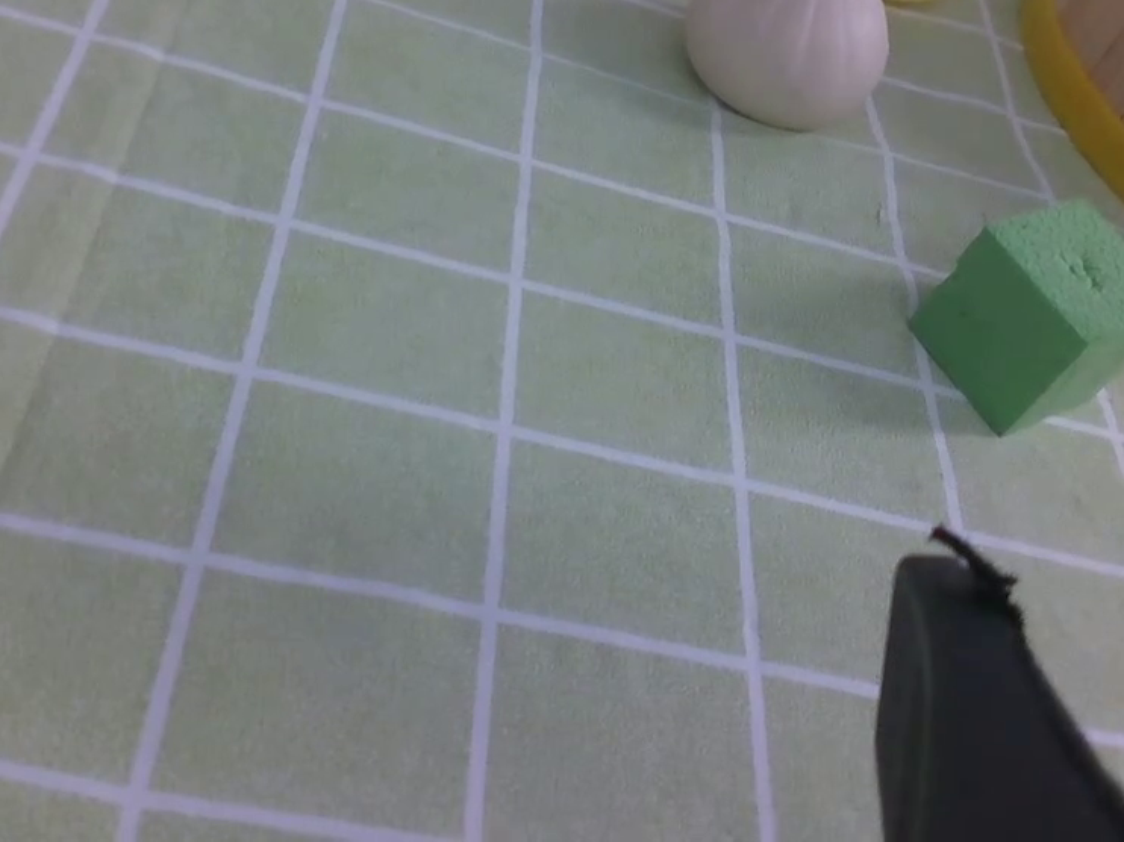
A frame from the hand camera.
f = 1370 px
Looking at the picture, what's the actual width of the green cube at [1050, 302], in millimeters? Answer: I'd put it at 48 millimeters.
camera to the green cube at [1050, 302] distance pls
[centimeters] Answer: Roughly 28.0 centimeters.
